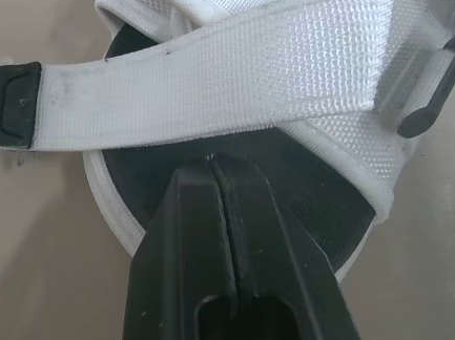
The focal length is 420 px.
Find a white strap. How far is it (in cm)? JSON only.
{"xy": [300, 57], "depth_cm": 8.9}
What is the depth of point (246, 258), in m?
0.06
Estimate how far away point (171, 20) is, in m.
0.11
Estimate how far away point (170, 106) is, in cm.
10.1
